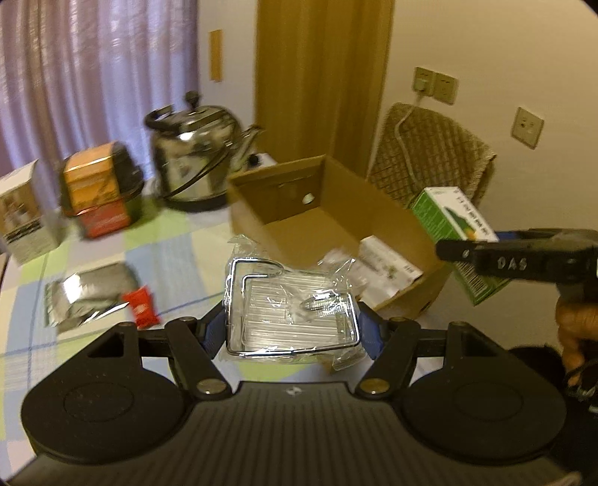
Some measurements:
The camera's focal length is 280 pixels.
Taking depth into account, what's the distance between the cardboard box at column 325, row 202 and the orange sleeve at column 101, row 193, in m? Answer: I get 0.467m.
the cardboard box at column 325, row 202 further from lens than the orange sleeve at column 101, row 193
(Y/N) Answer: Y
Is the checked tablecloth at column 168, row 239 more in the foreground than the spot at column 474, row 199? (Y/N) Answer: Y
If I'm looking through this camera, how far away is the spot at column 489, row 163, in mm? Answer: It's roughly 614mm from the lens.
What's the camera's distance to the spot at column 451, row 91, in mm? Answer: 660mm, roughly.
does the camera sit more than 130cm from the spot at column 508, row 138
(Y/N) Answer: N
